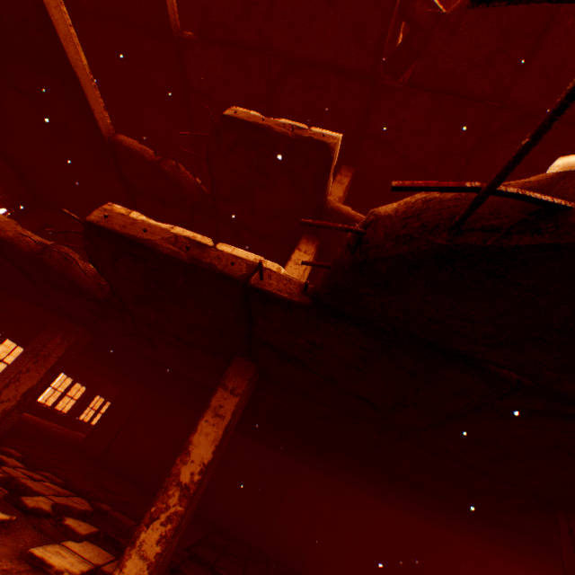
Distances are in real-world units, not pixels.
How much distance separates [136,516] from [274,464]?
18.4 ft

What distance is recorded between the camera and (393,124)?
6633 mm

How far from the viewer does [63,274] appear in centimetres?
476

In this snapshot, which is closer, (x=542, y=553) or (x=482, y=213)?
(x=482, y=213)

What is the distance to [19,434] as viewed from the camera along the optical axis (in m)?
7.36

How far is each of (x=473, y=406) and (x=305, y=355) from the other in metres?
1.78

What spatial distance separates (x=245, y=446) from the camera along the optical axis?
1051 cm

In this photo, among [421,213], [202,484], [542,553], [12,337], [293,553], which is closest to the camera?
[421,213]

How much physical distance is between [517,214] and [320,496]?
11.4 metres

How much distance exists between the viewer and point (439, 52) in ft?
18.0

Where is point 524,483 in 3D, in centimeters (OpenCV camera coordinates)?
(327, 271, 397)

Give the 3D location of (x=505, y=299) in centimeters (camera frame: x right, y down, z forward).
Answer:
(104, 6, 138)

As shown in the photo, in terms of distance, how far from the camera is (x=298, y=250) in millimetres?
5844

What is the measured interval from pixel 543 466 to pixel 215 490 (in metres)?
9.58

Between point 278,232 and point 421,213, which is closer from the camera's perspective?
point 421,213

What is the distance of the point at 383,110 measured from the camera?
257 inches

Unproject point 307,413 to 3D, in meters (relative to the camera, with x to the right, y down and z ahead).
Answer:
(0.38, 2.39, 5.43)

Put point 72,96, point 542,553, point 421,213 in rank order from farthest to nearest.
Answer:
point 542,553 → point 72,96 → point 421,213

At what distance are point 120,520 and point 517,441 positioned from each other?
20.6 ft

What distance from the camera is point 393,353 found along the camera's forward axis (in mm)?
2684

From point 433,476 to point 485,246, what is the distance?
231 inches

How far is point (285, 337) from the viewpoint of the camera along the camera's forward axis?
3.30 meters

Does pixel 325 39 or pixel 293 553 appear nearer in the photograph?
pixel 325 39
